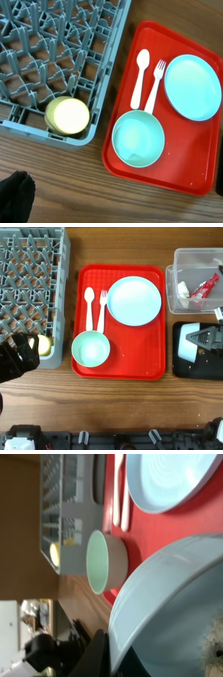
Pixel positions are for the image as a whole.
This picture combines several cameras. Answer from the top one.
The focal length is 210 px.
the rack at 24,51 z-depth	0.42 meters
distance, fingertips to the red tray at 183,178	0.45 meters
lateral correction for the rack at 24,51	left
